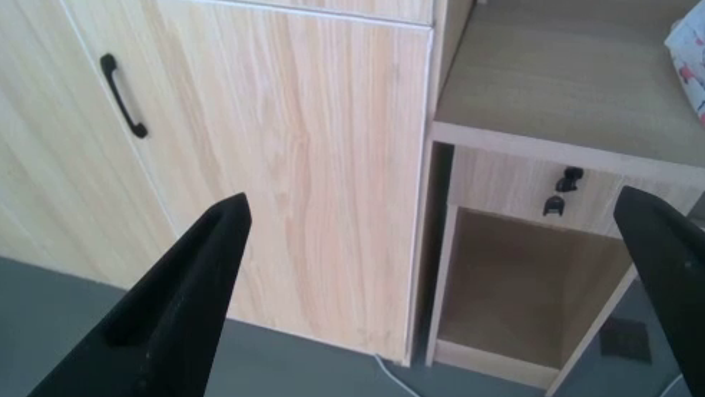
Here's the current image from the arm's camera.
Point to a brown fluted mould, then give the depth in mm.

No brown fluted mould visible

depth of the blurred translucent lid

Not visible

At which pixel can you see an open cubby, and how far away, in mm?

(523, 283), 1033 mm

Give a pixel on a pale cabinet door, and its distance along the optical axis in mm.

(287, 146), 634 mm

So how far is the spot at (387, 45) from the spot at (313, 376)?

780 mm

